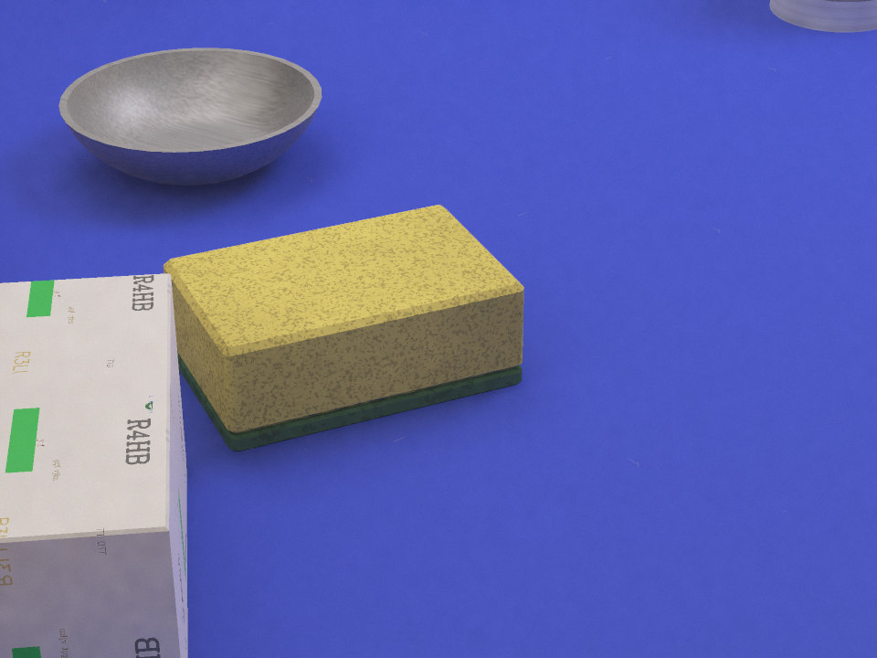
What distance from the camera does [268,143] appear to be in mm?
739

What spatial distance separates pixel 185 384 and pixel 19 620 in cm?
18.3

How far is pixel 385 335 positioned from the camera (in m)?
0.602

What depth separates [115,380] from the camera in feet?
1.671

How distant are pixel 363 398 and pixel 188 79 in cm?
25.3

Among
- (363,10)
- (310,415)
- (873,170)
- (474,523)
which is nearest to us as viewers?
(474,523)

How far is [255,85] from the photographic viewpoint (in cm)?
80.9

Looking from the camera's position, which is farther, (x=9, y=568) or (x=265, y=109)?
(x=265, y=109)

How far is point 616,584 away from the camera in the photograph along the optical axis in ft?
1.781

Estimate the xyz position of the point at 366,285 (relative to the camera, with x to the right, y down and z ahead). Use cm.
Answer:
(-2.3, -1.4, 61.6)

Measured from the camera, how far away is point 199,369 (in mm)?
615

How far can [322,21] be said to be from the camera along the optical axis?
917 millimetres

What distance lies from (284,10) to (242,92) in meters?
0.132

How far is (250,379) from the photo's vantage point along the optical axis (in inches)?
23.19

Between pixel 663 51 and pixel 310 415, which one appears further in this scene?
pixel 663 51

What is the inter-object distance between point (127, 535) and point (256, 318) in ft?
0.510

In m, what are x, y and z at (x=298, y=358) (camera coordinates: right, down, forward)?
(-0.043, 0.009, 0.593)
